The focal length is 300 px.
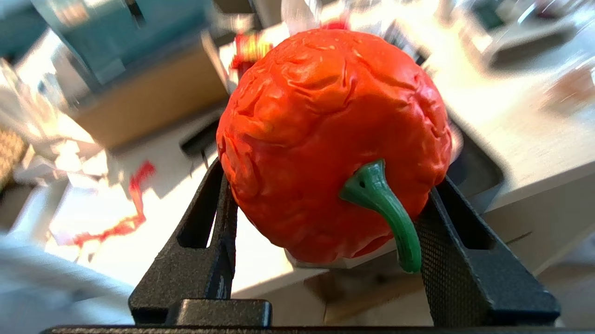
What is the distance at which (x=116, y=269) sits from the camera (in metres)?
0.446

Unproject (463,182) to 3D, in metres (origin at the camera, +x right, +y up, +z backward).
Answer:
(0.228, -0.019, -0.413)

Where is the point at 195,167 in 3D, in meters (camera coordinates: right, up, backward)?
(-0.191, 0.003, -0.551)

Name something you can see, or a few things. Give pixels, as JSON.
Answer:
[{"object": "cluttered table", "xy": [520, 138]}]

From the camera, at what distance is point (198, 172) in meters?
0.540

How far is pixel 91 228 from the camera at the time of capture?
513 millimetres

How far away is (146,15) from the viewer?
0.477m

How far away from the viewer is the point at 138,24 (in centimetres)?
47.7

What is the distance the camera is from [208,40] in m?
0.533

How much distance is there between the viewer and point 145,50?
1.671 feet

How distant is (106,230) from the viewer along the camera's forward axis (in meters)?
0.503
